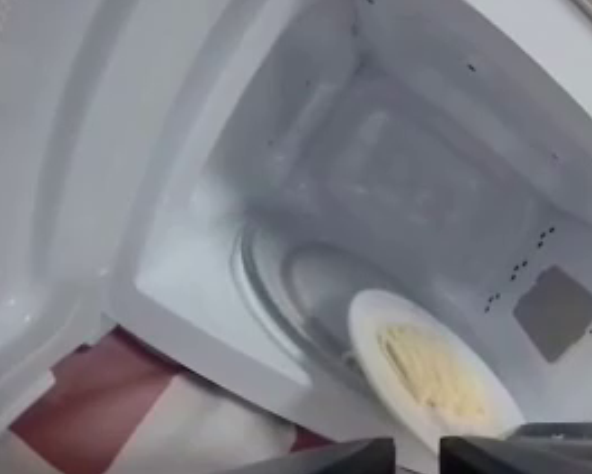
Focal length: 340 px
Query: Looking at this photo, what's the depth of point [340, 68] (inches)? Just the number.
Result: 11.9
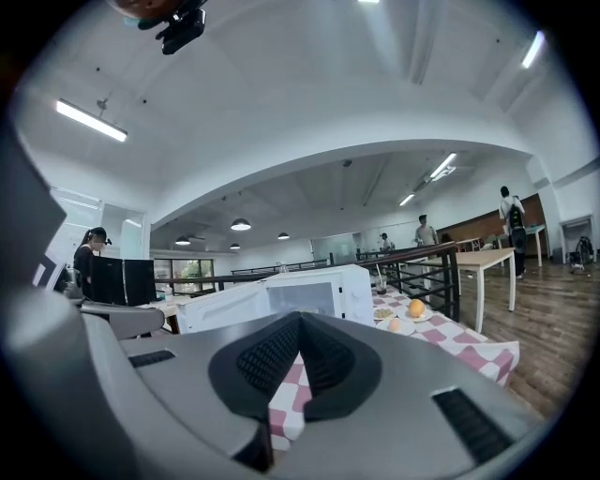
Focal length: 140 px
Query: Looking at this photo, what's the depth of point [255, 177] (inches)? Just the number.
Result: 65.2
